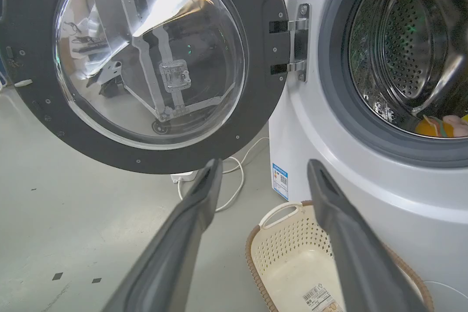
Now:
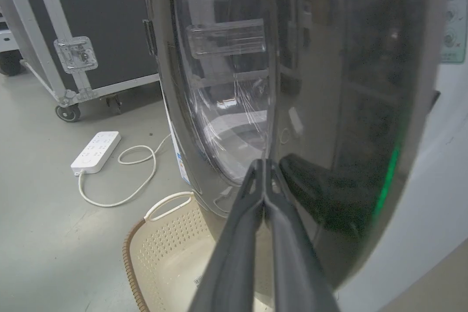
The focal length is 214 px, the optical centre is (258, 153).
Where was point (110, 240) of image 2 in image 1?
[212, 245]
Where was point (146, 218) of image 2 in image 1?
[260, 225]
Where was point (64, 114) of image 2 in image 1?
[159, 128]
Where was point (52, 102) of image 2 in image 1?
[149, 118]
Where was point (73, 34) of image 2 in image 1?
[174, 58]
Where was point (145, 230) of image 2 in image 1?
[259, 237]
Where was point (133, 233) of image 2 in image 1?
[251, 240]
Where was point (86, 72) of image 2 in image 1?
[181, 91]
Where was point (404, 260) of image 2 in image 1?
out of view
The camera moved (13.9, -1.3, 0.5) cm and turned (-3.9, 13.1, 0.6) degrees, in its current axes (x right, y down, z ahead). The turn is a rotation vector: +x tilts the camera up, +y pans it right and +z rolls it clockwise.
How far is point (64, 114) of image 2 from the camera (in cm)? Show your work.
Match in image 1: (159, 128)
Lens distortion: too large to triangulate
Depth by eye: about 99.4 cm
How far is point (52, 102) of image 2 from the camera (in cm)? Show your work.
Match in image 1: (149, 118)
Lens distortion: too large to triangulate
Depth by eye: about 118.9 cm
